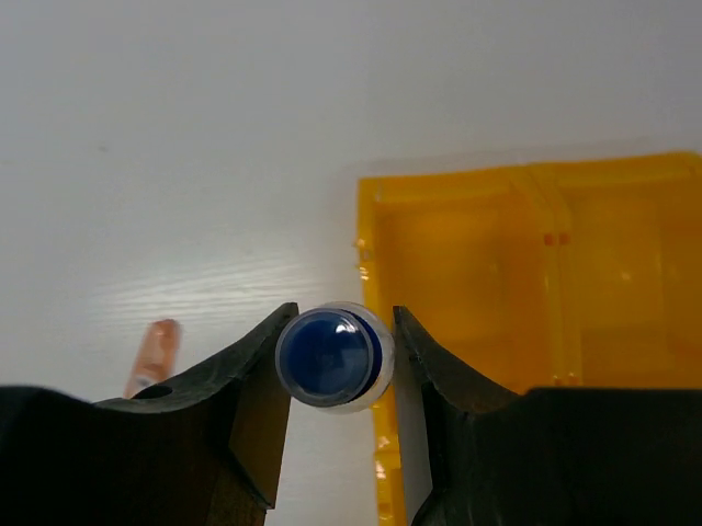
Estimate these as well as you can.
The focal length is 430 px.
> Between point (340, 91) and point (338, 493), what's the distance in cm?
Just about 32.5 cm.
> Between point (543, 258) and point (204, 376), what's the distance in cm?
Just about 22.9 cm.
> Between point (344, 420) and point (68, 105), what's the distance in cm?
Just about 34.3 cm.
> Which of point (340, 91) and point (204, 376) is the camera farther from?
Point (340, 91), it's more distant.
